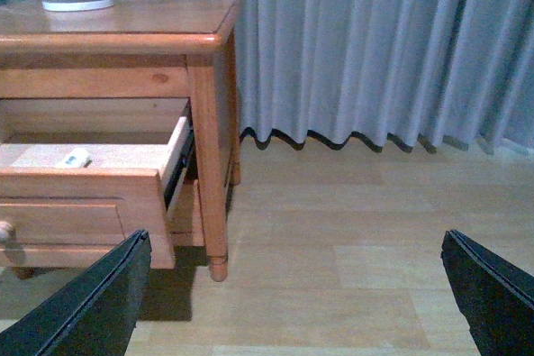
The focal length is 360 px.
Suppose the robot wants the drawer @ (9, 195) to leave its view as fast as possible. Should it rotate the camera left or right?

Right

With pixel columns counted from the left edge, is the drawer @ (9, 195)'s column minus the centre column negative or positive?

Negative

